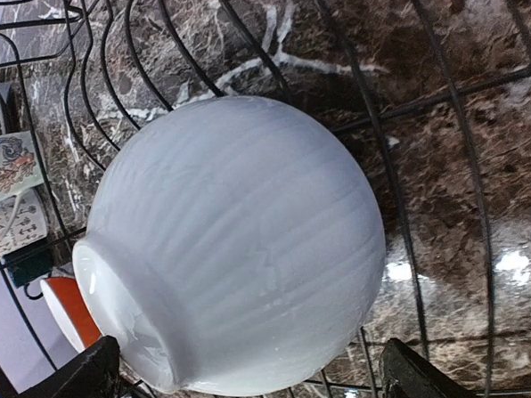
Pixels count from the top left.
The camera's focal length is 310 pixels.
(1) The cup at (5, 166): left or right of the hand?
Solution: The cup at (5, 166)? left.
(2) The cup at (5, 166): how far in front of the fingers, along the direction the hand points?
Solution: 209mm more.
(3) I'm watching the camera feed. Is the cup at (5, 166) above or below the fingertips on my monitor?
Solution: The cup at (5, 166) appears above the fingertips in the photo.
